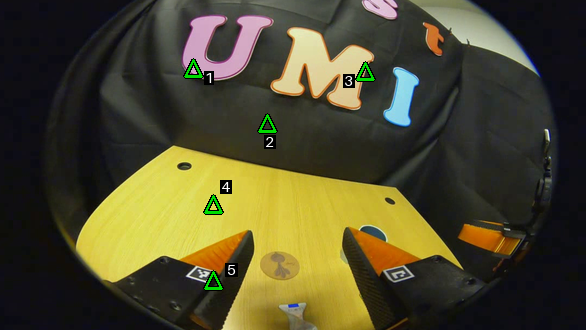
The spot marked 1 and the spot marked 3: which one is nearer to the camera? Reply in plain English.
I'd say the spot marked 1.
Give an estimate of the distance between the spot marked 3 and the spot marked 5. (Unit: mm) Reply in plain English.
About 712 mm.
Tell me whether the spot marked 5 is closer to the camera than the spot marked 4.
yes
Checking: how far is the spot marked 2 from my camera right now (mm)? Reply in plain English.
590 mm.
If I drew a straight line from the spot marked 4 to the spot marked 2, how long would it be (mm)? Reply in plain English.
About 355 mm, straight-line.
